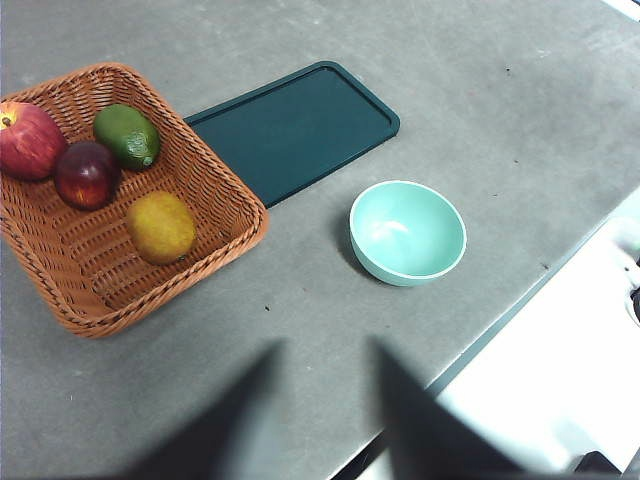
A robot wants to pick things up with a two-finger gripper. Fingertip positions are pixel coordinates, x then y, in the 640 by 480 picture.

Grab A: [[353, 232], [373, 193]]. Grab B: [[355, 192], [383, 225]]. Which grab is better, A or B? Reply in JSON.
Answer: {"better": "B", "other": "finger_hits_object"}

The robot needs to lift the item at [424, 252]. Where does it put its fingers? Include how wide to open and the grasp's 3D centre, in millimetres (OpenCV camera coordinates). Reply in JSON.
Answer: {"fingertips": [[398, 241], [444, 305]], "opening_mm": 83, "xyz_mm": [97, 34, 472]}

